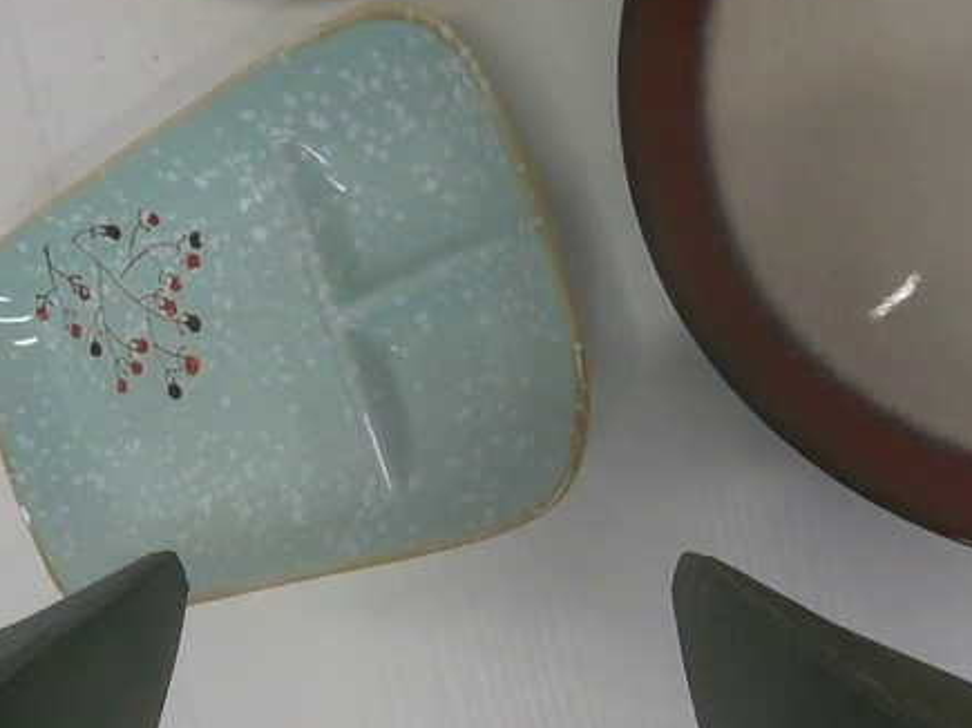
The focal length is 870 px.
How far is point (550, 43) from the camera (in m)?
0.213
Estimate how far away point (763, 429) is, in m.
0.207
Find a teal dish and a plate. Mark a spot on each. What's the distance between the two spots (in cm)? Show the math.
Teal dish: at (280, 349), depth ≈ 26.3 cm
Plate: at (881, 132), depth ≈ 17.8 cm
Offset across the image ≈ 14.2 cm
Depth offset = 26.3 − 17.8 = 8.5 cm
Straight-line distance = √(offset across the image² + depth offset²) = √(14.2² + 8.5²) = 16.5 cm
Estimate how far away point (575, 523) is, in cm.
23.5
